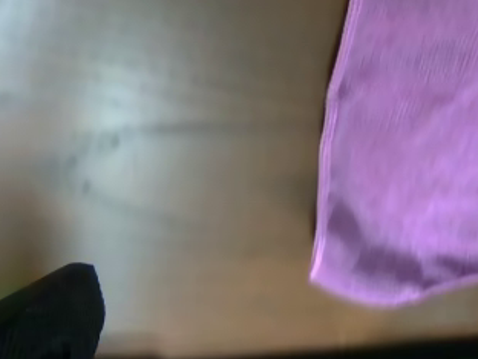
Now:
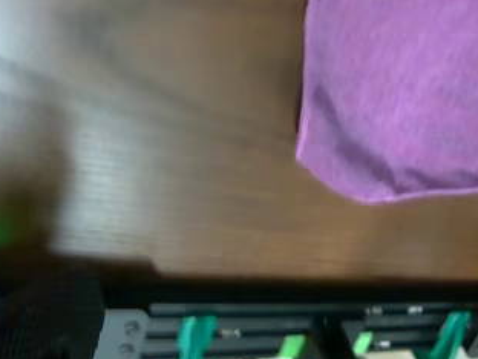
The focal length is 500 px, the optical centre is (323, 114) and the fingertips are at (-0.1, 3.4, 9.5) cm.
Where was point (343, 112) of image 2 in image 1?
[366, 218]
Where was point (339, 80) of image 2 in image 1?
[362, 189]
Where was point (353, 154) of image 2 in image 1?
[375, 261]
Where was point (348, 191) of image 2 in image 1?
[369, 302]
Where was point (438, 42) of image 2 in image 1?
out of view
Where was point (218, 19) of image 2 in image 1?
[215, 145]
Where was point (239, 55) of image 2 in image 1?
[243, 177]
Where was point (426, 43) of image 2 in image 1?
[469, 144]
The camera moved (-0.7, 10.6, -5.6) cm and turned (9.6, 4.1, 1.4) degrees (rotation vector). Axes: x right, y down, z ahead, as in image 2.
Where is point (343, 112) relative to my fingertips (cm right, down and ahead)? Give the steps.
Same point in image 1: (366, 218)
Lens distortion: small
Corrected for the turn = (366, 218) rotated by (-9.6, -4.1, -1.4) degrees = (335, 308)
Parallax in y = 308 - 112 = 196 px
Pixels from centre = 308 - 114 = 194 px
Depth = (focal length * move down - pixels from centre * move ahead) / parallax = (500 * 10.6 - 194 * (-5.6)) / 196 = (5300 - (-1086.4)) / 196 = 6386.4 / 196 = 32.6 cm
Right of the camera = (x - centre x) * depth / focal length = (343 - 323) * 32.6 / 500 = 1.3 cm
Down from the camera = (y - centre y) * depth / focal length = (112 - 114) * 32.6 / 500 = -0.1 cm
Offset = (right, down, depth) - fingertips = (1.3, -0.1, 32.6) - (-0.1, 3.4, 9.5) = (1.4, -3.5, 23.1) cm
Between the fingers? no
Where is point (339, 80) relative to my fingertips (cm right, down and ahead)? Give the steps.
Same point in image 1: (362, 189)
Lens distortion: small
Corrected for the turn = (362, 189) rotated by (-9.6, -4.1, -1.4) degrees = (330, 277)
Parallax in y = 277 - 80 = 197 px
Pixels from centre = 277 - 114 = 163 px
Depth = (focal length * move down - pixels from centre * move ahead) / parallax = (500 * 10.6 - 163 * (-5.6)) / 197 = (5300 - (-912.8)) / 197 = 6212.8 / 197 = 31.5 cm
Right of the camera = (x - centre x) * depth / focal length = (339 - 323) * 31.5 / 500 = 1.0 cm
Down from the camera = (y - centre y) * depth / focal length = (80 - 114) * 31.5 / 500 = -2.1 cm
Offset = (right, down, depth) - fingertips = (1.0, -2.1, 31.5) - (-0.1, 3.4, 9.5) = (1.1, -5.5, 22.0) cm
Between the fingers? no
